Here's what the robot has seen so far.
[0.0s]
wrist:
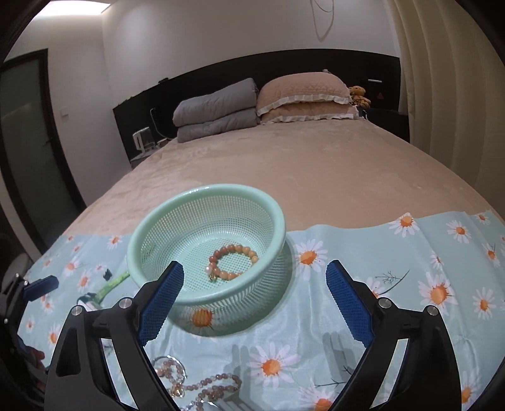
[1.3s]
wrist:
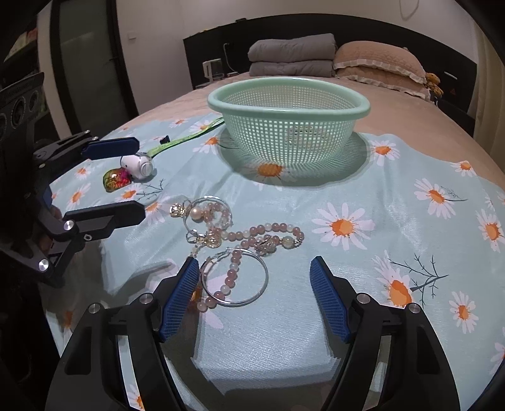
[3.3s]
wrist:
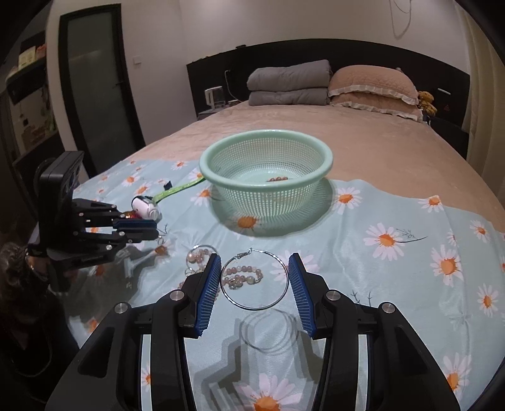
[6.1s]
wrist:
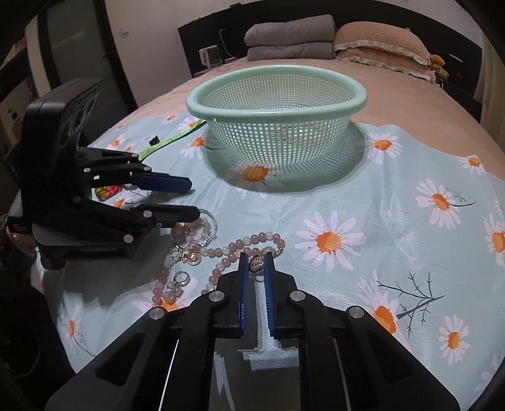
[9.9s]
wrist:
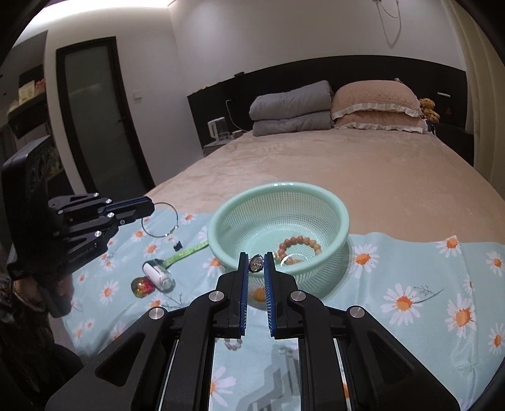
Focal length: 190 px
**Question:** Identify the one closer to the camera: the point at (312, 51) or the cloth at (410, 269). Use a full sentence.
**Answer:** Between the point at (312, 51) and the cloth at (410, 269), the one that comes first in depth is the cloth at (410, 269).

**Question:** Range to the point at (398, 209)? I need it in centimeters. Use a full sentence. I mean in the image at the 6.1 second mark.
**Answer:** Seen from the camera, the point at (398, 209) lies at a depth of 13.6 centimetres.

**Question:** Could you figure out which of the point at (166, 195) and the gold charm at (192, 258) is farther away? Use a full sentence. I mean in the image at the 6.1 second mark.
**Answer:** Measured from the camera, the farther of the point at (166, 195) and the gold charm at (192, 258) is the point at (166, 195).

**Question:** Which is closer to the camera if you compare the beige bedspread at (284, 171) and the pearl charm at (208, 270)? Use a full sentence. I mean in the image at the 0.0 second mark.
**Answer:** When the beige bedspread at (284, 171) and the pearl charm at (208, 270) are compared by distance to the camera, the closer is the pearl charm.

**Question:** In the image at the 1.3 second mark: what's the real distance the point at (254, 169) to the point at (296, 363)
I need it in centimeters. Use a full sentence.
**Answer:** The direct distance between the point at (254, 169) and the point at (296, 363) works out to 19.0 centimetres.

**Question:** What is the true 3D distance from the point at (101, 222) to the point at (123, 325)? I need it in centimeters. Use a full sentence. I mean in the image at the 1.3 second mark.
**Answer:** As the crow flies, the point at (101, 222) to the point at (123, 325) is 6.1 centimetres.

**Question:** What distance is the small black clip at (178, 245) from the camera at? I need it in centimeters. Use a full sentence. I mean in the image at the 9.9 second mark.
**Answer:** Along the camera's viewing axis, the small black clip at (178, 245) is 39.2 centimetres out.

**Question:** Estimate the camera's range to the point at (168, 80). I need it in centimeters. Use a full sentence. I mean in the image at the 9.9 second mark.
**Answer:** The z-distance from the camera to the point at (168, 80) is 176.1 centimetres.

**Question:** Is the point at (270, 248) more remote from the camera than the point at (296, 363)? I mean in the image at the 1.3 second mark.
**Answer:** yes

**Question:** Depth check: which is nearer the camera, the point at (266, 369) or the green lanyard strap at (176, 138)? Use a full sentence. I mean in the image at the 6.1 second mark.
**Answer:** Between the point at (266, 369) and the green lanyard strap at (176, 138), the lens is nearest to the point at (266, 369).

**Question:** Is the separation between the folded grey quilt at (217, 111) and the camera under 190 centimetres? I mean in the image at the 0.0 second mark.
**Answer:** yes

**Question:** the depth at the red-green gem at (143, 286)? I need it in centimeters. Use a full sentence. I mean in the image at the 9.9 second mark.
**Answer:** The estimated depth of the red-green gem at (143, 286) from the camera is 29.7 centimetres.

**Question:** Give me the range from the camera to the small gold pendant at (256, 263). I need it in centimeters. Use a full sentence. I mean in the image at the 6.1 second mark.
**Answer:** The distance between the lens and the small gold pendant at (256, 263) is 13.6 centimetres.

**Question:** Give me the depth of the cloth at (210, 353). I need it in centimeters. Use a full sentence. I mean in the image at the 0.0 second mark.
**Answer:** The scene depth at the cloth at (210, 353) is 17.0 centimetres.

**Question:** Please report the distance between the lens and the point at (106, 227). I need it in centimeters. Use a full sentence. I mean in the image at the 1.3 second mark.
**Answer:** The photo places the point at (106, 227) at a depth of 8.8 centimetres.

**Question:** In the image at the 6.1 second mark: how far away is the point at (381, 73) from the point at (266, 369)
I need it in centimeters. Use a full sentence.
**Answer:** Taking depth into account, the point at (266, 369) and the point at (381, 73) are 105.7 centimetres apart.

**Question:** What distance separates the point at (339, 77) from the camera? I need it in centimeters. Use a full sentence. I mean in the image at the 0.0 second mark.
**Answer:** The distance from the camera to the point at (339, 77) comes out to 121.4 centimetres.

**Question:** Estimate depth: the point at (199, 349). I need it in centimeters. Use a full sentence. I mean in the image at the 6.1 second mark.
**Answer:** Relative to the camera, the point at (199, 349) sits at a depth of 4.6 centimetres.

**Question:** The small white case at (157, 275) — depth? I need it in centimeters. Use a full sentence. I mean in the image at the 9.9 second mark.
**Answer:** The distance between the lens and the small white case at (157, 275) is 29.8 centimetres.

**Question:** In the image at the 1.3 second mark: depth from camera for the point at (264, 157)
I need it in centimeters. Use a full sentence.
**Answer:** The camera is separated from the point at (264, 157) by 21.6 centimetres.

